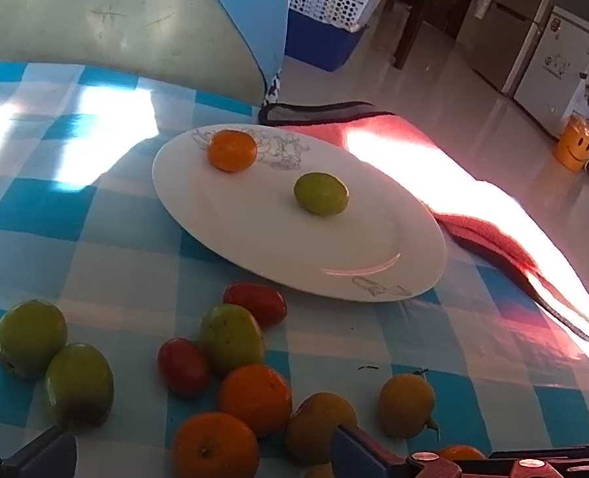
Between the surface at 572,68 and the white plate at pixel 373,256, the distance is 2778 millimeters.
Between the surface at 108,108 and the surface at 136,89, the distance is 47 millimeters.
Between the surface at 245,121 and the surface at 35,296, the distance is 285 millimeters.
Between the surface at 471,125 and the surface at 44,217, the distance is 2065 millimeters.
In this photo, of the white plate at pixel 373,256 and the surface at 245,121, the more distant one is the surface at 245,121.
